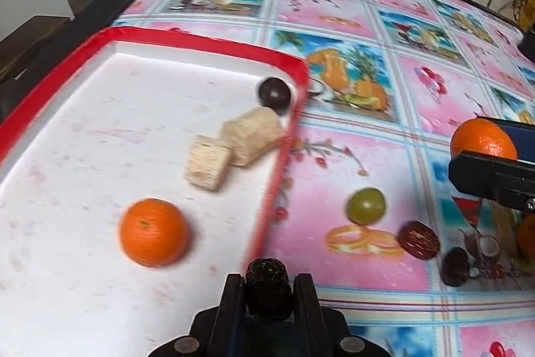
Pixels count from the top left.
Straight-line distance, the dark round fruit @ (274, 92) to the green grape @ (366, 204): 11 centimetres.
The dark round fruit sits 23 centimetres from the camera.
In the depth comparison of the green grape and the worktop, the closer one is the green grape.
Side to side, the width of the green grape is about 3 centimetres.
